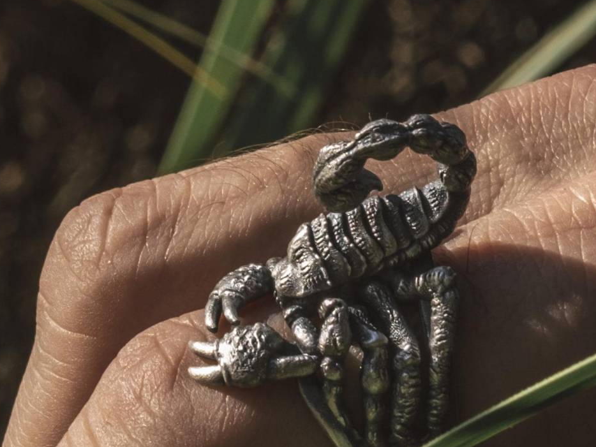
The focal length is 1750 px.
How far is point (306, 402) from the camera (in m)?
0.164
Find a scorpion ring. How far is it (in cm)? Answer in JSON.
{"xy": [360, 299], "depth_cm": 16.4}
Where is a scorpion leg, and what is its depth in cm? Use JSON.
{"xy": [398, 368], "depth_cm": 16.0}
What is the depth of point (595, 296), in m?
0.167
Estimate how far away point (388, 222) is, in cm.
16.3
